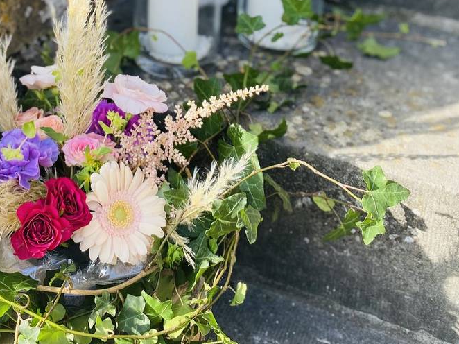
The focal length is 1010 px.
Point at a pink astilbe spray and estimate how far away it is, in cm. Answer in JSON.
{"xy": [173, 135], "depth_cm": 107.0}
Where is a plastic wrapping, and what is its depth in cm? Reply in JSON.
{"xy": [55, 263], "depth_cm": 106.2}
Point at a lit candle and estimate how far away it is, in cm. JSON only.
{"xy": [173, 10], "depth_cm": 126.6}
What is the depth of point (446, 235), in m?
1.125
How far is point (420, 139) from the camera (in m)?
1.192
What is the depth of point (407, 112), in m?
1.241
